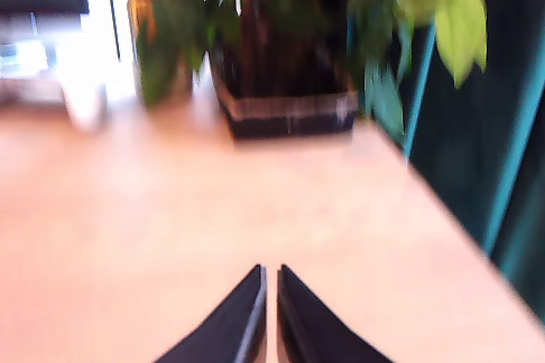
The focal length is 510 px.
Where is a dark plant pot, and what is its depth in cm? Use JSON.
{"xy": [329, 113], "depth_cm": 46.3}
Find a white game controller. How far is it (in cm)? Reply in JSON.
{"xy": [29, 72], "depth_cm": 50.0}
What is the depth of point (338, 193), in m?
0.416
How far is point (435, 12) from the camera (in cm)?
37.2
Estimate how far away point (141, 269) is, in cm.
33.5
